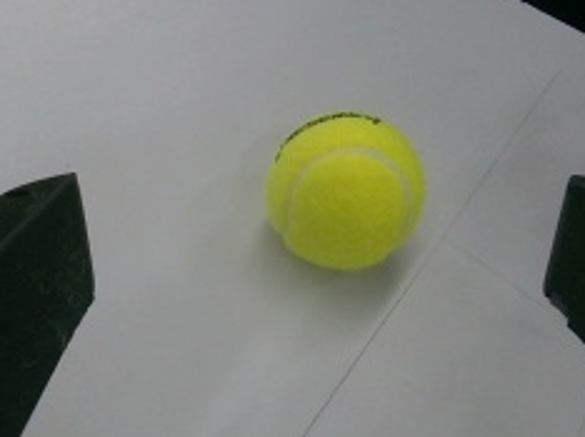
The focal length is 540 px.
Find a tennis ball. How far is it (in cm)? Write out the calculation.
Location: (346, 178)
Opposite edges: (266, 191), (423, 191)
Apparent size = 423 - 266 = 157 px
True size ≈ 6.3 cm
Distance = focal length * true size / apparent size = 540 * 6.3 / 157 = 21.7 cm
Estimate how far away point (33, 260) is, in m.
0.079
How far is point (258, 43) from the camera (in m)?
0.334
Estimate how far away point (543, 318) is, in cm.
25.6
